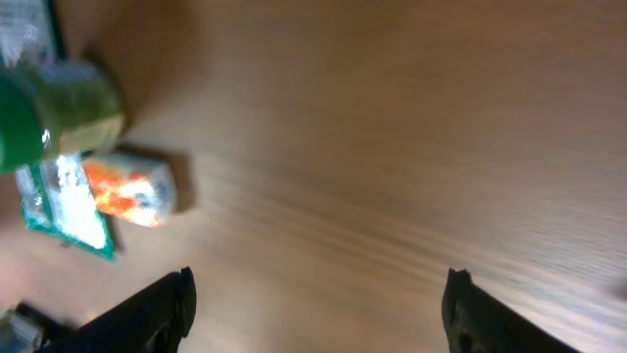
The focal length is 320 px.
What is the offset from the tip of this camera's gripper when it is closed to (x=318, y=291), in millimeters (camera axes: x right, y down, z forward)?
(6, 52, 142)

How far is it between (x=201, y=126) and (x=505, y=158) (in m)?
0.189

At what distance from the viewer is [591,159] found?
0.139 metres

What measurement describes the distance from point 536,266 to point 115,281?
408mm

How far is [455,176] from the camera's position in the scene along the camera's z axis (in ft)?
0.545

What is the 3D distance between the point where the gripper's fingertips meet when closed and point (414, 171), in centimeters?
10.4

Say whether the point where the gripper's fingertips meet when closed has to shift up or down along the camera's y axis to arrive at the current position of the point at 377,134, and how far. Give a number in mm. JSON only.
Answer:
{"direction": "up", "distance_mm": 57}

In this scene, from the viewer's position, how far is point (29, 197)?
0.340 metres

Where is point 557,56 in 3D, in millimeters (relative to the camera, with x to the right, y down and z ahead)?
(103, -50, 131)

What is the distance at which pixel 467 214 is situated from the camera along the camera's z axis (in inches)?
6.71

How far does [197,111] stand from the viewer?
222 mm

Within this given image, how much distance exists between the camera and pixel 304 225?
0.721ft

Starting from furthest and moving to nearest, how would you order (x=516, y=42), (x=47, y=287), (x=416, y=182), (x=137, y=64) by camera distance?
(x=47, y=287)
(x=137, y=64)
(x=416, y=182)
(x=516, y=42)

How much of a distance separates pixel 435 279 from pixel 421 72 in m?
0.122

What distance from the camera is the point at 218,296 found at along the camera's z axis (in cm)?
29.2

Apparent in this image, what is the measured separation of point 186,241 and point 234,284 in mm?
57

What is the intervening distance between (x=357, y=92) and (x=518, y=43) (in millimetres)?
75

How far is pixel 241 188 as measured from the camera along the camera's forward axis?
231 millimetres

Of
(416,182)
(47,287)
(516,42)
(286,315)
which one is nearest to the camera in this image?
(516,42)

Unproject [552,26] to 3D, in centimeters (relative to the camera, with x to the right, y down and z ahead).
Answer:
(9.8, -6.1, 12.9)

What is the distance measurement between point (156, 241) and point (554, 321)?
1.016 feet

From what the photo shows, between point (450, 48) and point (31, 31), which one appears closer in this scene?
point (450, 48)

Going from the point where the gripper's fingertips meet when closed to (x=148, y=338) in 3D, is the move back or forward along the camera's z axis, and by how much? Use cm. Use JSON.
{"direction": "back", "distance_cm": 2.0}

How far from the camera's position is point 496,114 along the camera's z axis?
0.148 metres

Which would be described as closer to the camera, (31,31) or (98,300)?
(31,31)

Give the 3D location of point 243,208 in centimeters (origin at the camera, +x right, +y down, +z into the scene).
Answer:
(-5.0, 2.4, 23.8)

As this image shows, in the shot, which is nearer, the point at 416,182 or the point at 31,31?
the point at 416,182
